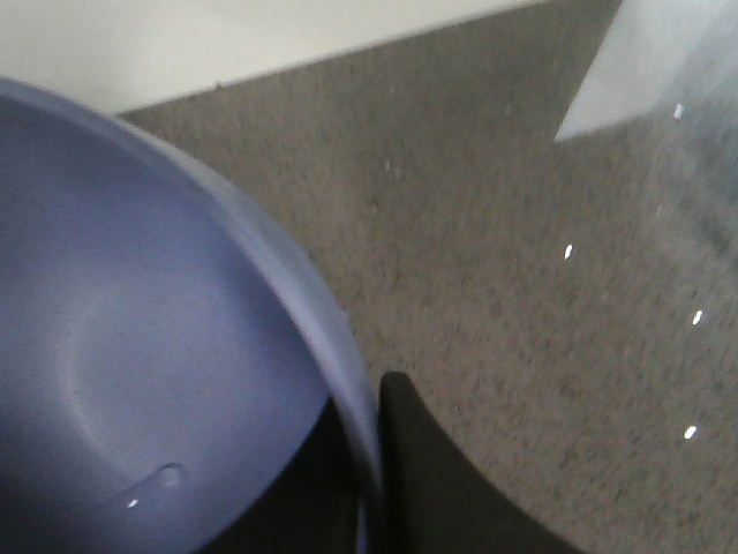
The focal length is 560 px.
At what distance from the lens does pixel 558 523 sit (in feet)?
1.068

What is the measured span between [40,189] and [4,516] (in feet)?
0.298

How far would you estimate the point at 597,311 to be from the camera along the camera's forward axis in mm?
373

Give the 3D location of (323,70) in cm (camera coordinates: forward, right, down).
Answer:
(45.0, -4.0, -15.4)

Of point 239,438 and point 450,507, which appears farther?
point 239,438

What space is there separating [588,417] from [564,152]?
189mm

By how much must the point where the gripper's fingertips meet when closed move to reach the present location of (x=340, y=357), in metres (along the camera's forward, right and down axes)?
(-0.015, -0.007, -0.015)

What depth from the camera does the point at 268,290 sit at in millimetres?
149

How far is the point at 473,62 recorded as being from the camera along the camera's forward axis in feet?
1.478

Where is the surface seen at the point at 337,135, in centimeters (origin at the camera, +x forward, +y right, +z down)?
(42.6, -2.7, -9.7)

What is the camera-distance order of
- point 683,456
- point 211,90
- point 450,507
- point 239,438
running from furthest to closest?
point 211,90, point 683,456, point 239,438, point 450,507

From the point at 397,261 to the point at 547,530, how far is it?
0.326 m

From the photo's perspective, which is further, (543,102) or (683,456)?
(543,102)

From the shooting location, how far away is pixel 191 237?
0.500 feet

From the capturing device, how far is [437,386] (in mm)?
356

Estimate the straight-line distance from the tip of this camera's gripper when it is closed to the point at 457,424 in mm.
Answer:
244

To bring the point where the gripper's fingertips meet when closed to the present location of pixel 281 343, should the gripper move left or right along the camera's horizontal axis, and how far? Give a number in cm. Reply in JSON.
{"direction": "left", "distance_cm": 2.6}

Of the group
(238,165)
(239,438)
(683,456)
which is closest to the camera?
(239,438)

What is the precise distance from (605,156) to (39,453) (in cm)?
39.0

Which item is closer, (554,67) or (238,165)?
(238,165)

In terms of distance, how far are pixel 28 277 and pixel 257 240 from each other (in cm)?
10.0

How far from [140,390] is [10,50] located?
1.040 feet

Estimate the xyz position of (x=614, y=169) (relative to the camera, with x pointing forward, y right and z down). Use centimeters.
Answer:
(41.2, 17.4, -6.9)

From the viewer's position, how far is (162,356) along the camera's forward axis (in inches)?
6.54

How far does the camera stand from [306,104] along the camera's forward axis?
437 mm

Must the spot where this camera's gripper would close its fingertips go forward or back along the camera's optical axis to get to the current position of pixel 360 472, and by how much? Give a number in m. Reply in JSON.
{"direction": "back", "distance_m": 0.030}

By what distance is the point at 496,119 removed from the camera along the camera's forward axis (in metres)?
0.429
